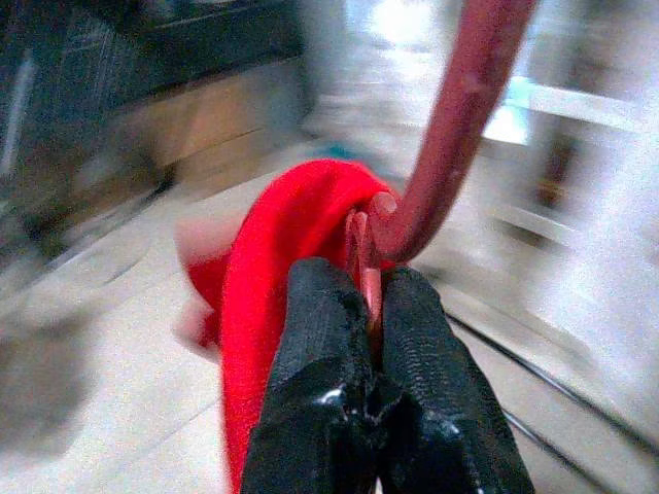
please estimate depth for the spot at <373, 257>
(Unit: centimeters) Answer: Approximately 7.8 cm.
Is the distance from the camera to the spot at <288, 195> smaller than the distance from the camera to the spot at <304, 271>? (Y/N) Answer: N
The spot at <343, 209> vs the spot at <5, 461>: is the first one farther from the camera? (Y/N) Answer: N
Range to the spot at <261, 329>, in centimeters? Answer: Roughly 10.1 cm.
